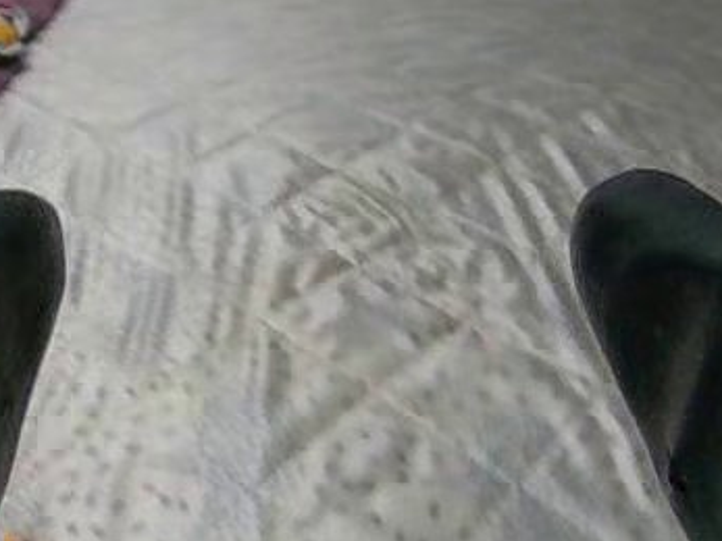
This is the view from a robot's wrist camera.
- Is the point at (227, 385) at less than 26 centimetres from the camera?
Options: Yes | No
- No
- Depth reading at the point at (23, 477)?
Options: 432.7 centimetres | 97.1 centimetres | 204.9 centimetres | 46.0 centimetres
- 46.0 centimetres
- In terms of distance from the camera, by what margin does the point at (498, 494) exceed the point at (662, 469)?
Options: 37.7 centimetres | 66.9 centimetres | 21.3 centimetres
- 37.7 centimetres
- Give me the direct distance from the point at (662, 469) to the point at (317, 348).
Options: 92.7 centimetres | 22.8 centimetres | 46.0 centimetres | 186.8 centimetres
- 46.0 centimetres
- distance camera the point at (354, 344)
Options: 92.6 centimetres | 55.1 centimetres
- 55.1 centimetres
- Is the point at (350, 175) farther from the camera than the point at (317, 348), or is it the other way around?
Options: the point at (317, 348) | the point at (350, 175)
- the point at (350, 175)
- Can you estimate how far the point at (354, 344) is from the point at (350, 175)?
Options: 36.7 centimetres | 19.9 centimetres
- 19.9 centimetres
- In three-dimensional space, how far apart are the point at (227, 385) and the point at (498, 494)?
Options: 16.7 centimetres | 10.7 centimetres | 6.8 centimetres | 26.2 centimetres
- 16.7 centimetres
